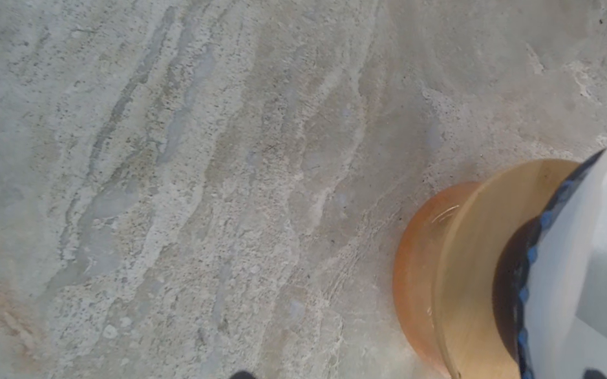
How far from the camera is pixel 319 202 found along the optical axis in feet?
0.834

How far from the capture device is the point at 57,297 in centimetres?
25.3

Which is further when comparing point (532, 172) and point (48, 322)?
point (48, 322)

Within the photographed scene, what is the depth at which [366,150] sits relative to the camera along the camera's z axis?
0.256 meters

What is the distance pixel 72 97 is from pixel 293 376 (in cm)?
17.7

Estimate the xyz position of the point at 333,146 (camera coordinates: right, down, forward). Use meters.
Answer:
(0.019, -0.023, 0.256)

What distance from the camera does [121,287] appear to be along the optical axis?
253mm

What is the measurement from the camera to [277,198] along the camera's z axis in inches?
10.02

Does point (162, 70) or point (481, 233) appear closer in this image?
point (481, 233)

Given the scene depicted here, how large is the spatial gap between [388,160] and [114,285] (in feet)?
0.495

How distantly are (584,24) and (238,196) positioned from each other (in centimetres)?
25.3

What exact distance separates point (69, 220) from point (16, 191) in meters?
0.027

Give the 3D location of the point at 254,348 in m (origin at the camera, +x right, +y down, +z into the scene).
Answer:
(-0.022, 0.076, 0.250)

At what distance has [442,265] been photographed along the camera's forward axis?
0.499ft

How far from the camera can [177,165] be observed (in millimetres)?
256

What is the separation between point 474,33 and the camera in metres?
0.260

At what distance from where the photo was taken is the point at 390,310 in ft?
0.823

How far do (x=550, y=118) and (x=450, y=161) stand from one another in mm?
77

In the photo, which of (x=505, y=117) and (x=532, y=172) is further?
(x=505, y=117)

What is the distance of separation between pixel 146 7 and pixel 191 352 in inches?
6.83

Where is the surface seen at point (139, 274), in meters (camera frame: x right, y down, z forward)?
(-0.077, 0.038, 0.253)
